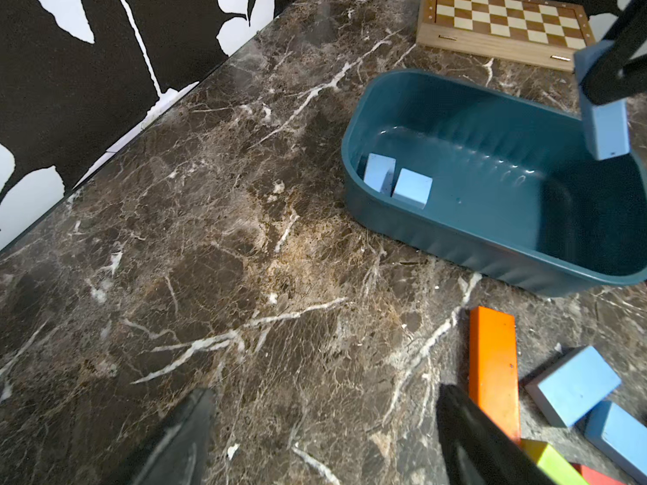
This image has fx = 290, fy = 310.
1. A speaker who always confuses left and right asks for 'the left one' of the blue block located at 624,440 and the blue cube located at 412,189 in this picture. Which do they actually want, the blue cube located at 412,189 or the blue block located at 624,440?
the blue block
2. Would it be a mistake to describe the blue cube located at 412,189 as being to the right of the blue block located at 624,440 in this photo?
yes
